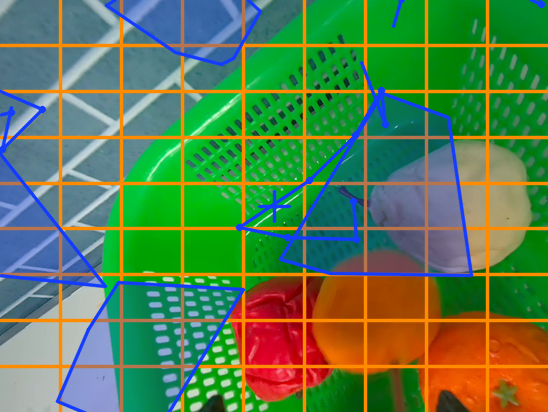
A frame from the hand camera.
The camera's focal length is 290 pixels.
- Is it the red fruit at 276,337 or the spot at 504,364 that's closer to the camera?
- The spot at 504,364
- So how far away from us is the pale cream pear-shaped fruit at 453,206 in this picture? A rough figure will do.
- About 5 in
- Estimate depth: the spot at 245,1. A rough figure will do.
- About 9 in
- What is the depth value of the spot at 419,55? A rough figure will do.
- About 7 in
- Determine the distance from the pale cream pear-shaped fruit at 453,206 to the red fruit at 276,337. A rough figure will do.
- About 4 in
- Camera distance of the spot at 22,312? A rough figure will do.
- About 17 in
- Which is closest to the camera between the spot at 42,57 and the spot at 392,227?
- The spot at 392,227
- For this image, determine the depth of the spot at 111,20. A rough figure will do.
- About 8 in
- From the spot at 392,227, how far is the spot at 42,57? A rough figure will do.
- About 9 in
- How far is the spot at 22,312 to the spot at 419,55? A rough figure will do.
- About 21 in
